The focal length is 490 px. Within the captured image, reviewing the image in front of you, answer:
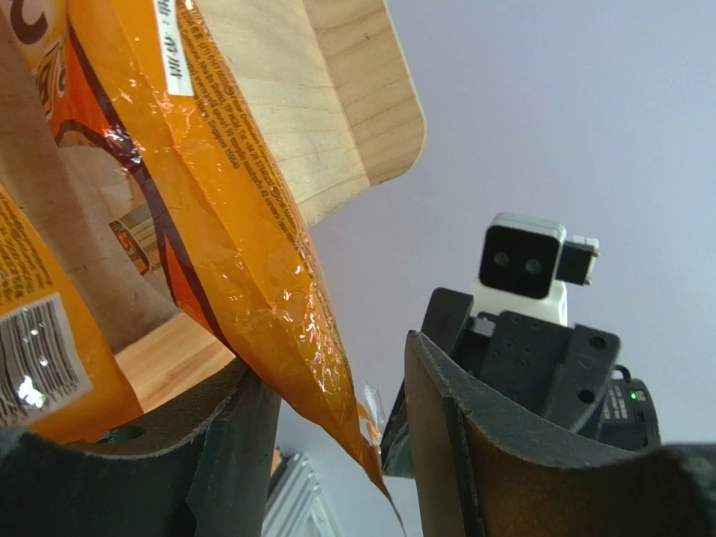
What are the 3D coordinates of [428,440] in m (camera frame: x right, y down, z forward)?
(0.014, 0.035, 0.098)

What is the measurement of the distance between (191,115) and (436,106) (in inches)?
25.59

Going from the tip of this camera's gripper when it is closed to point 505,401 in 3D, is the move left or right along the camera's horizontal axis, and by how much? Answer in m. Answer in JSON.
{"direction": "right", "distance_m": 0.031}

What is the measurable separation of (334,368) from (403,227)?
26.04 inches

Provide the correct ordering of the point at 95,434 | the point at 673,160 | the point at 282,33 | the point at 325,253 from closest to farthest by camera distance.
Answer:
the point at 95,434
the point at 282,33
the point at 673,160
the point at 325,253

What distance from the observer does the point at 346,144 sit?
13.46 inches

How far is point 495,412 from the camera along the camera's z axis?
0.268 feet

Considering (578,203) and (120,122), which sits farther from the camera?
(578,203)

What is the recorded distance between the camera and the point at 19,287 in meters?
0.076

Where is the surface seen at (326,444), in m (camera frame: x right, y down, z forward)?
(-0.063, 0.348, 0.948)

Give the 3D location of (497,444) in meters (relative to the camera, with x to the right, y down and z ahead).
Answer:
(0.018, 0.022, 0.062)

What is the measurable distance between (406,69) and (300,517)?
82.2 cm

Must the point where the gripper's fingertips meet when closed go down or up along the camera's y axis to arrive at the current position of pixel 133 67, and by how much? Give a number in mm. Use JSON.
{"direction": "up", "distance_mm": 56}

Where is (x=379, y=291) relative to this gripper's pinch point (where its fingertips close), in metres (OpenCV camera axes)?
(0.038, 0.018, 0.647)

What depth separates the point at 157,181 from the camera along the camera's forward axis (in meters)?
0.088

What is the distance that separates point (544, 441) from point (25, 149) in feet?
0.415

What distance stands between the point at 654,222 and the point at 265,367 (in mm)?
707

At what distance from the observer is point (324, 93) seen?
328mm

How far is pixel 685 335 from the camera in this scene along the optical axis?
2.281 feet

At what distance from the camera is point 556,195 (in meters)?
0.683

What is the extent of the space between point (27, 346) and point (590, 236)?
722mm

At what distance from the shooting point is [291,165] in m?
0.249

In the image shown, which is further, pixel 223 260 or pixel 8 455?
pixel 223 260

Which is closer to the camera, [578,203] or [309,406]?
[309,406]

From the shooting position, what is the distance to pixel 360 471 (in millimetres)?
943

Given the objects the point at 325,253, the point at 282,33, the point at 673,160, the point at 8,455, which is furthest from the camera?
the point at 325,253

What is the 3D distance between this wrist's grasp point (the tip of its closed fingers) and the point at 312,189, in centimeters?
13.4
